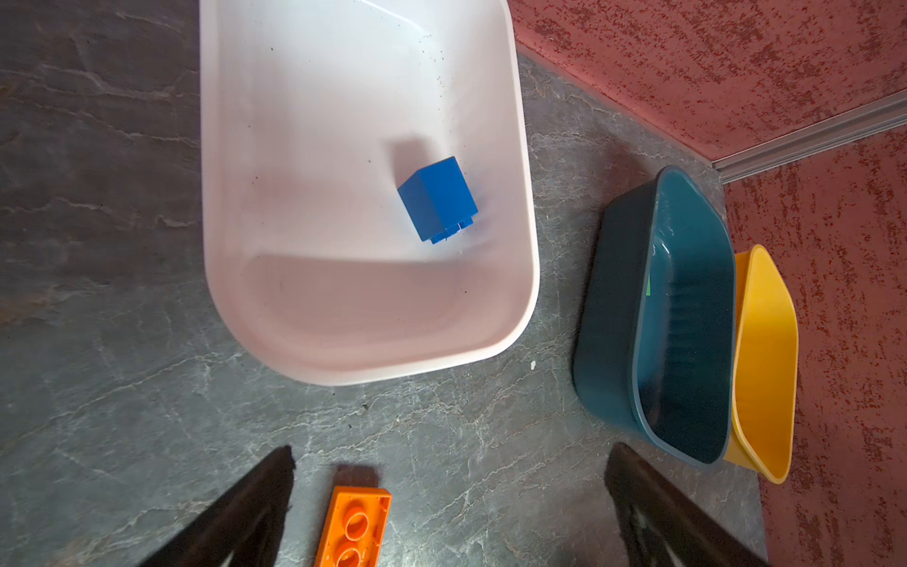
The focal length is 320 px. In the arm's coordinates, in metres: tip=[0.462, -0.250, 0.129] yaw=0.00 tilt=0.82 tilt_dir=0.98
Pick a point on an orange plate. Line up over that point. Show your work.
Orange plate: at (360, 506)
Going straight down, the gripper lands at: (347, 406)
Error right in the image ≈ 0.007 m
Error up in the image ≈ -0.049 m
Image right, in the arm's axes = (cos(yaw), sin(yaw)) = (cos(0.00), sin(0.00)) = (1.000, 0.000)
Image up, in the arm's axes = (-sin(yaw), cos(yaw)) = (0.000, 1.000)
Move = error right × image right + error up × image up = 0.007 × (1.000, 0.000) + (-0.049) × (0.000, 1.000) = (0.007, -0.049) m
Target = tip + move = (0.462, -0.250) + (0.007, -0.049) = (0.469, -0.299) m
Length of the move = √(0.007² + (-0.049)²) = 0.049 m
Lined up already (within 0.02 m)? 0.049 ≥ 0.02, so no
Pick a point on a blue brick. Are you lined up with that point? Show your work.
Blue brick: at (436, 195)
Going straight down, the gripper lands at: (347, 406)
Error right in the image ≈ 0.038 m
Error up in the image ≈ 0.119 m
Image right, in the arm's axes = (cos(yaw), sin(yaw)) = (cos(0.00), sin(0.00)) = (1.000, 0.000)
Image up, in the arm's axes = (-sin(yaw), cos(yaw)) = (0.000, 1.000)
Move = error right × image right + error up × image up = 0.038 × (1.000, 0.000) + 0.119 × (0.000, 1.000) = (0.038, 0.119) m
Target = tip + move = (0.462, -0.250) + (0.038, 0.119) = (0.500, -0.131) m
Length of the move = √(0.038² + 0.119²) = 0.125 m
Lined up (within 0.02 m)? 0.125 ≥ 0.02, so no
